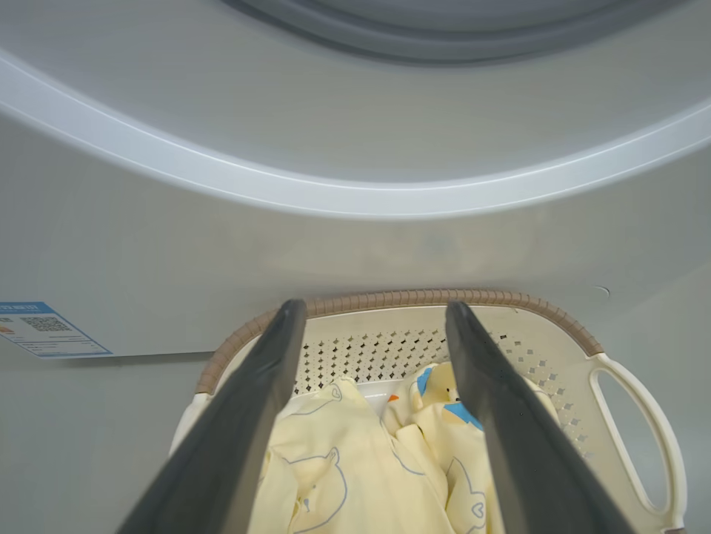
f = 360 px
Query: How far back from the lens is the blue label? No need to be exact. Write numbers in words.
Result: Twelve inches
